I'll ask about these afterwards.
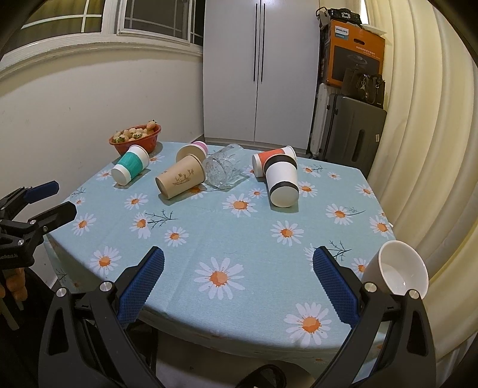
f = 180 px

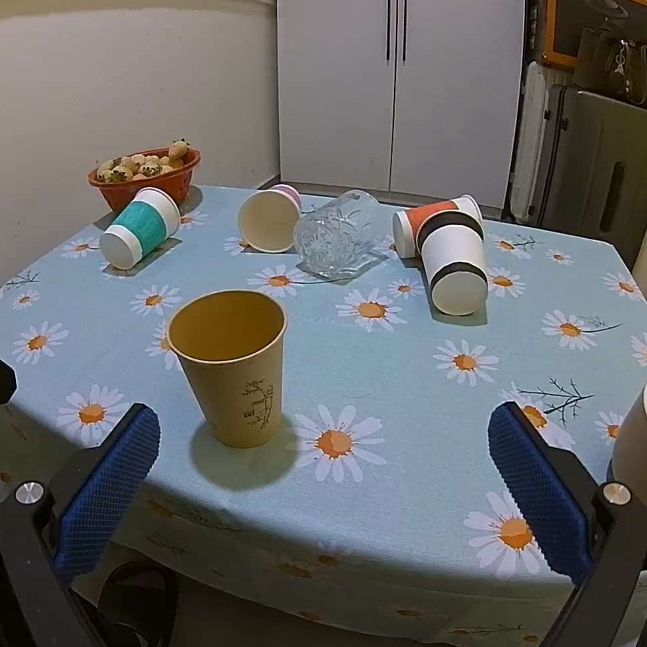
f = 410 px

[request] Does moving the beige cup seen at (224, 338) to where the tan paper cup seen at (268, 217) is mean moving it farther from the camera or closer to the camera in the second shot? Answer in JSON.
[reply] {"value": "farther"}
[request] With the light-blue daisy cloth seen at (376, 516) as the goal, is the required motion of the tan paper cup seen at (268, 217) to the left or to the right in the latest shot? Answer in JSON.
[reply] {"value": "right"}
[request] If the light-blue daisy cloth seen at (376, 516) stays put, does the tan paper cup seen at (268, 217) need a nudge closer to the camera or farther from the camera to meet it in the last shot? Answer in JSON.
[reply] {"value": "closer"}
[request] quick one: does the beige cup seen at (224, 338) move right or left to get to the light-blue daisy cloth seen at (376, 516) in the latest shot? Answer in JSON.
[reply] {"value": "right"}
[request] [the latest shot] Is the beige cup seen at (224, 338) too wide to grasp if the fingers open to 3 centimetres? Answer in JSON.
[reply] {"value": true}
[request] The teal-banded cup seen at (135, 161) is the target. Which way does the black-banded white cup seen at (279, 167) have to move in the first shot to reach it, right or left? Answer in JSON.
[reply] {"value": "left"}
